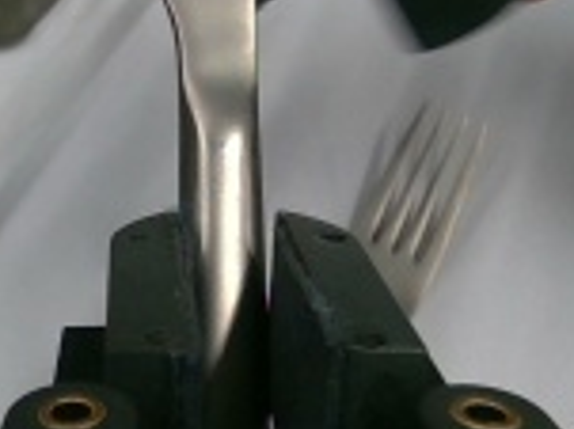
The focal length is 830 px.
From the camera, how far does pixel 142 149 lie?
0.799 feet

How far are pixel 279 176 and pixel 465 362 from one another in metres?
0.073

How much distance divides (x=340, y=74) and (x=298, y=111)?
0.022 meters

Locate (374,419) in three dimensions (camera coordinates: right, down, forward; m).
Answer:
(0.008, 0.019, 0.076)

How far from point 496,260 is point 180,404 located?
16.6cm

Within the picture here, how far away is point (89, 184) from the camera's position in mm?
234

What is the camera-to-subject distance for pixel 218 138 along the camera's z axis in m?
0.103

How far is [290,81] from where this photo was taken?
266 millimetres

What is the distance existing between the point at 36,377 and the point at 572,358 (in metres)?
0.130

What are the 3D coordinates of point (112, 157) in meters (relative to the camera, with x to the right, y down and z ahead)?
(-0.052, -0.017, 0.241)

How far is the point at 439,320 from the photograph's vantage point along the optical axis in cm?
21.4

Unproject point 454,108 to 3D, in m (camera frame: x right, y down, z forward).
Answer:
(0.049, -0.032, 0.263)

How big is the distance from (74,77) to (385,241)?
0.369 feet

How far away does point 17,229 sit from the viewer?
8.71 inches

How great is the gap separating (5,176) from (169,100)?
0.186 ft

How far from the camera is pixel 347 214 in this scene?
0.234 meters

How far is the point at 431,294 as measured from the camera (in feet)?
0.719

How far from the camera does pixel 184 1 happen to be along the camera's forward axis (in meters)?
0.110
